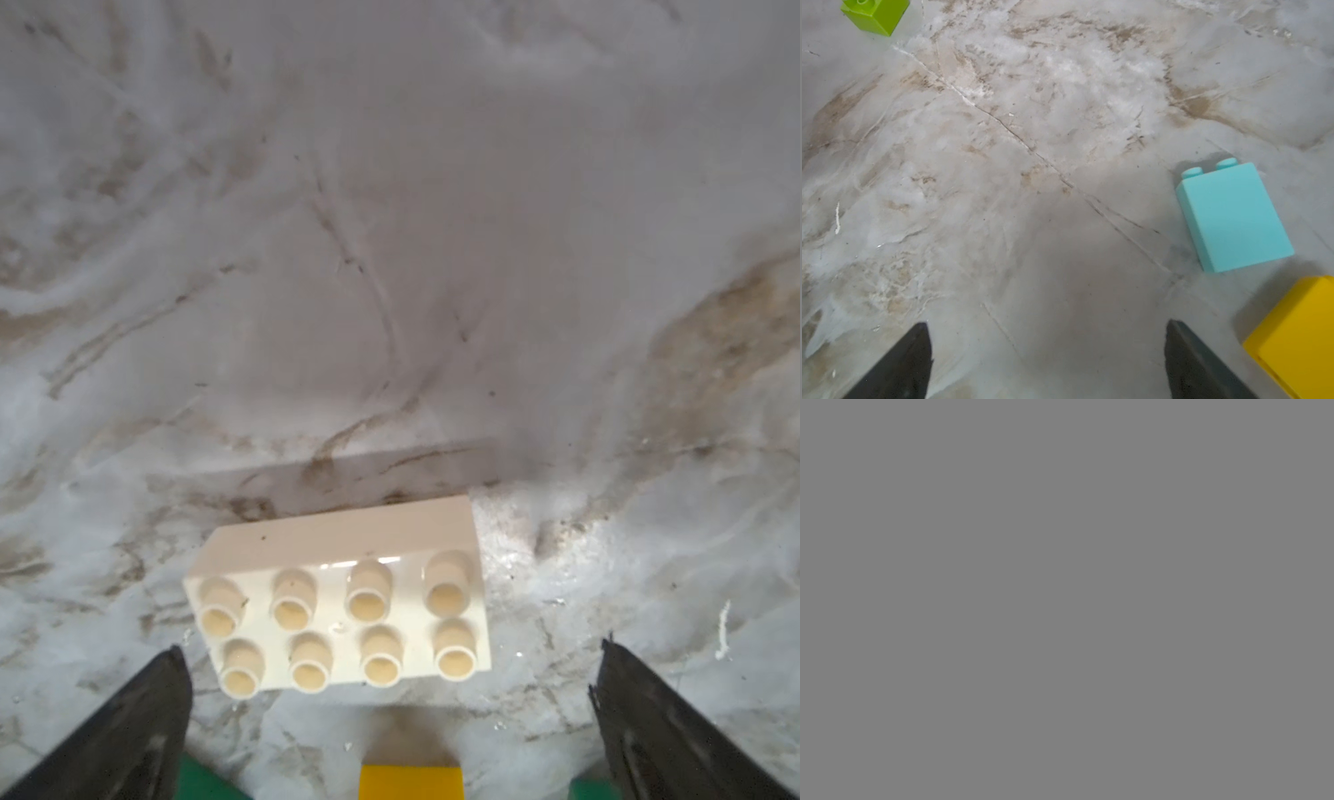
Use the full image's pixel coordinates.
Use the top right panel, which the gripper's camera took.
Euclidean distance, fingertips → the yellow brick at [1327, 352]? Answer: About 4.0 inches
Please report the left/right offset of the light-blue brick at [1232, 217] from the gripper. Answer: 3.0 inches right
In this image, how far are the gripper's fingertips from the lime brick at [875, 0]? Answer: About 9.1 inches
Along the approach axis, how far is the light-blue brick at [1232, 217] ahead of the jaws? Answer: About 1.7 inches
